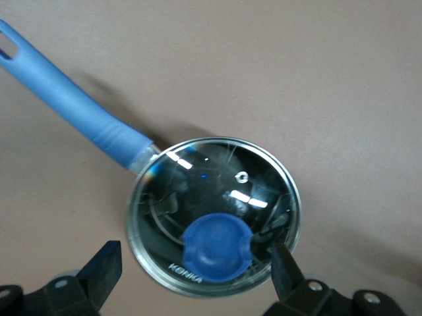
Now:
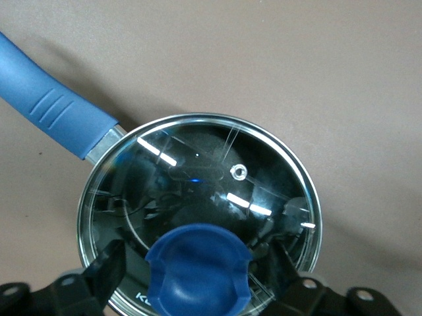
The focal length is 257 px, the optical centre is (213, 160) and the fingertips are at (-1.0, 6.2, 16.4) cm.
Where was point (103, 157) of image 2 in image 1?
[145, 168]
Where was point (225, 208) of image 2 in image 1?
[231, 202]
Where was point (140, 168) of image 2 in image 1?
[173, 176]
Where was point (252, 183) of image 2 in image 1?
[252, 183]
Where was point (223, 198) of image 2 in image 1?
[231, 195]
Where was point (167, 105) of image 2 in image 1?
[183, 122]
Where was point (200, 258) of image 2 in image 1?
[217, 236]
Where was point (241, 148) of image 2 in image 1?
[243, 158]
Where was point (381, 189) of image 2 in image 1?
[353, 185]
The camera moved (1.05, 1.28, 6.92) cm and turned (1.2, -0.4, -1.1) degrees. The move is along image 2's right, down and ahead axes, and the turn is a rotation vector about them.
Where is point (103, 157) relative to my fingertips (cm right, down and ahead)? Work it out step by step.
In image 1: (145, 168)
Lens distortion: small
With the camera's turn undone = (145, 168) rotated by (-1.2, 0.4, 1.1) degrees = (147, 172)
Shift in x = 147 - 103 = 44 px
Pixels from centre = 147 - 213 = -66 px
Depth = (focal length * move right - pixels from centre * move ahead) / shift = (257 * 1.05 - (-66) * 6.92) / 44 = (269.85 - (-456.72)) / 44 = 726.57 / 44 = 16.5 cm
Right of the camera = (x - centre x) * depth / focal length = (103 - 213) * 16.5 / 257 = -7.1 cm
Down from the camera = (y - centre y) * depth / focal length = (157 - 160) * 16.5 / 257 = -0.2 cm
Offset = (right, down, depth) - fingertips = (-7.1, -0.2, 16.5) - (-1.0, 6.2, 16.4) = (-6.1, -6.4, 0.1) cm
Between the fingers? no
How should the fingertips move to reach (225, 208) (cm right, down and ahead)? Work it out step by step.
In image 1: (231, 202)
Lens distortion: small
With the camera's turn undone = (231, 202) rotated by (-1.2, 0.4, 1.1) degrees = (232, 208)
Shift in x = 232 - 225 = 7 px, too small to triangulate
Depth ~ 19.8 cm
Right of the camera = (x - centre x) * depth / focal length = (225 - 213) * 19.8 / 257 = 0.9 cm
Down from the camera = (y - centre y) * depth / focal length = (208 - 160) * 19.8 / 257 = 3.7 cm
Offset = (right, down, depth) - fingertips = (0.9, 3.7, 19.8) - (-1.0, 6.2, 16.4) = (1.9, -2.5, 3.4) cm
Between the fingers? no
